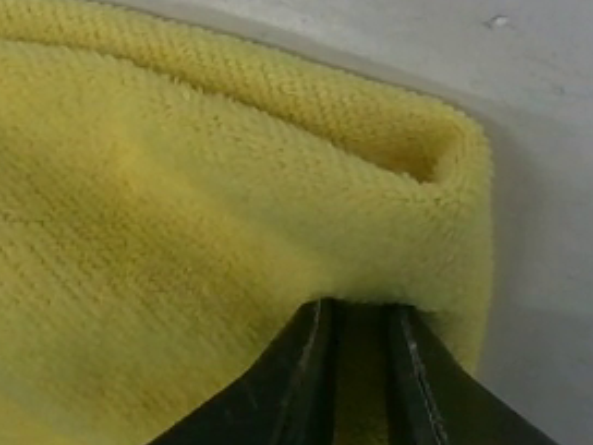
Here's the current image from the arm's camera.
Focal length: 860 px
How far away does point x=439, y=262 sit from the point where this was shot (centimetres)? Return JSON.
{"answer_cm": 13.5}
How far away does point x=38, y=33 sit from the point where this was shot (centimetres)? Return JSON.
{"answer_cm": 14.5}
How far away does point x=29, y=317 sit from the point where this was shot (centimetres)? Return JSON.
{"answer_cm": 14.8}
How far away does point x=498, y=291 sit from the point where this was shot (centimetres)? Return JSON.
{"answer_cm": 14.5}
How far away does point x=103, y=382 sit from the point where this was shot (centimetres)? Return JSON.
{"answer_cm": 15.5}
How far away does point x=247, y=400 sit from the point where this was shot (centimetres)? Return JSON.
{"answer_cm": 9.9}
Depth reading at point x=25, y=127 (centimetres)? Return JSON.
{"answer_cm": 14.4}
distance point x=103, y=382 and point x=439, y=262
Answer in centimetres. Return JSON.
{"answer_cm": 6.4}
